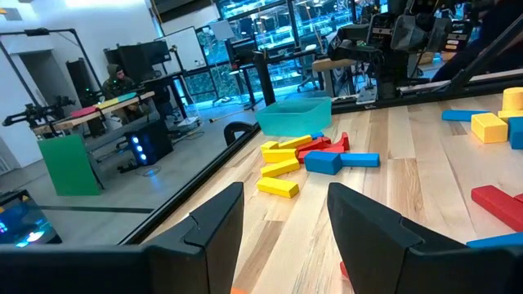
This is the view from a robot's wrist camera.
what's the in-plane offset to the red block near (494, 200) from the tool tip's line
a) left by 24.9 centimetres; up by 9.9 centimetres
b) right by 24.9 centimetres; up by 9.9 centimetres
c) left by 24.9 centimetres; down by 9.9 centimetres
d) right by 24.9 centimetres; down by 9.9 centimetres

d

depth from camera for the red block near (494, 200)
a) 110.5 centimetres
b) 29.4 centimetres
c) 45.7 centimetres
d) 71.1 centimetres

b

